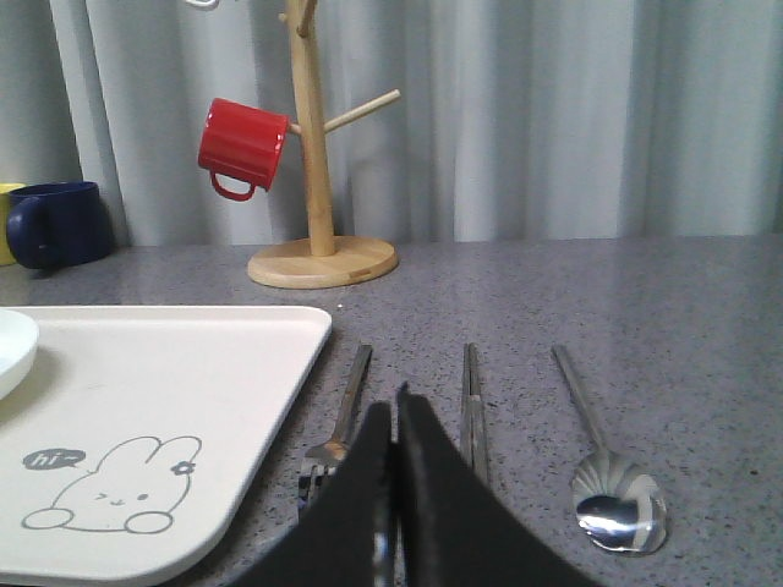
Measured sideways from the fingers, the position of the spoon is 3.6 inches to the right.
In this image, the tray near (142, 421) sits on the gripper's left.
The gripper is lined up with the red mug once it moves 5.1 inches to the left and 0.1 inches up.
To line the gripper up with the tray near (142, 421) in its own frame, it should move 5.6 inches to the left and 4.8 inches down.
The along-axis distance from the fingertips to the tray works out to 7.5 inches.
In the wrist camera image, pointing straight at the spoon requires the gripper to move down.
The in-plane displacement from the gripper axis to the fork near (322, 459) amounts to 1.3 inches to the left and 3.8 inches down.
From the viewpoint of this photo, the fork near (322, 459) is 10.4 inches away.
